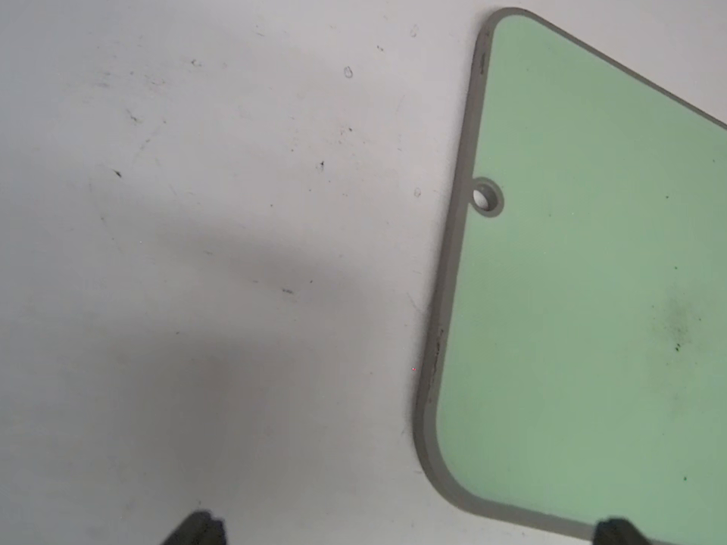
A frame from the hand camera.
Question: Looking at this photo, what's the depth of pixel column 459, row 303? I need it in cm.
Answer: Roughly 19.9 centimetres from the viewpoint.

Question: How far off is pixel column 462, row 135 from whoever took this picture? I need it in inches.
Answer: Estimated at 9.0 inches.

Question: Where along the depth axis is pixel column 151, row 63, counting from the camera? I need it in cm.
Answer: It's 19.6 centimetres away.

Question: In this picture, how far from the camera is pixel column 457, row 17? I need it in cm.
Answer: About 25.3 centimetres from the camera.

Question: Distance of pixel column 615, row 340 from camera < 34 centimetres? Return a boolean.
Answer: true

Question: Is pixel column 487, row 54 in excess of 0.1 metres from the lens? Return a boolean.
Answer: true

